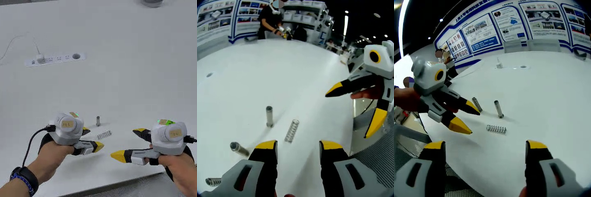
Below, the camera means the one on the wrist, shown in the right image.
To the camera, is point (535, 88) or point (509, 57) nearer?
point (535, 88)

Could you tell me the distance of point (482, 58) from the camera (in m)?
2.674

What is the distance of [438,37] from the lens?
278.2 cm

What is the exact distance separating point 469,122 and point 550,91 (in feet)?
1.006

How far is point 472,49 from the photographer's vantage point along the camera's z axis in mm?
2577

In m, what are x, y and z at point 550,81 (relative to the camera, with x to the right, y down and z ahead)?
(0.251, -0.073, 0.306)

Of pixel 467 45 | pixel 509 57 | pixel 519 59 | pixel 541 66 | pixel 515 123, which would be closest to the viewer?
pixel 515 123

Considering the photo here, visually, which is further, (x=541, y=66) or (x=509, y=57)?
(x=509, y=57)

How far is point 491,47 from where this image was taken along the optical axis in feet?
7.281

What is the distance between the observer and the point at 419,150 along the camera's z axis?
0.176 metres

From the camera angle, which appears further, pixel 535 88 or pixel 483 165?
pixel 535 88

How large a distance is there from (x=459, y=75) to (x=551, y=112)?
83.6 centimetres

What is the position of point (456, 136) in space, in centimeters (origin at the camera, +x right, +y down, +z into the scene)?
(-11.1, 11.7, 23.5)

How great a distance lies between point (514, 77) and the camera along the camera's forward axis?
1.374 feet

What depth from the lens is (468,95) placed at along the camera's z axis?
41.8cm

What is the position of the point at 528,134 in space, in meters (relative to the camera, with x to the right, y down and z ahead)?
(0.087, 0.083, 0.180)

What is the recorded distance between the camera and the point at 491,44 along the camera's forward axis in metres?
2.151

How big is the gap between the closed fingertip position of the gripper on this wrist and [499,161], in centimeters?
7.5

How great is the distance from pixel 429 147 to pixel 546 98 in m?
0.315

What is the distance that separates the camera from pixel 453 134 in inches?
9.59

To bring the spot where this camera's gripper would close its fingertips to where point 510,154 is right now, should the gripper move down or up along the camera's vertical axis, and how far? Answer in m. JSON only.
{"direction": "down", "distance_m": 0.053}

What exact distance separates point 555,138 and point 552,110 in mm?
88

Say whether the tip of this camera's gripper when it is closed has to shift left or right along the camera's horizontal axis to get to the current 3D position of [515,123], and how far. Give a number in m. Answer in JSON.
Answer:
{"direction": "right", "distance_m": 0.067}

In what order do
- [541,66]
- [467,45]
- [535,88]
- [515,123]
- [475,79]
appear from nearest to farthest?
[515,123], [535,88], [541,66], [475,79], [467,45]

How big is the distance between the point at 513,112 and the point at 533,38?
2108mm

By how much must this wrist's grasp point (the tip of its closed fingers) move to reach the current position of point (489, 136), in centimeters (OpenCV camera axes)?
(-0.2, 3.1, 8.6)

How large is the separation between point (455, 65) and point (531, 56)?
3.768m
